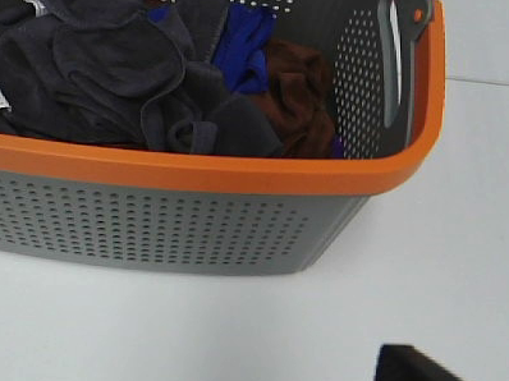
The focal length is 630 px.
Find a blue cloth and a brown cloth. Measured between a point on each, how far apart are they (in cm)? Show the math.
Blue cloth: pixel (244, 38), depth ~ 53.1 cm
Brown cloth: pixel (301, 88), depth ~ 50.8 cm
Offset across the image ~ 6.3 cm
Depth offset = 53.1 - 50.8 = 2.3 cm
Total distance = sqrt(offset across the image**2 + depth offset**2) = sqrt(6.3**2 + 2.3**2) = 6.7 cm
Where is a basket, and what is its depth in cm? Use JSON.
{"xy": [128, 168], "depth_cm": 33.9}
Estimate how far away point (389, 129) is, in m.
0.418
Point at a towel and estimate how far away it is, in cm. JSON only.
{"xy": [88, 70], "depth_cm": 47.5}
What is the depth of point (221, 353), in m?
0.489
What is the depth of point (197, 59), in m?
0.518
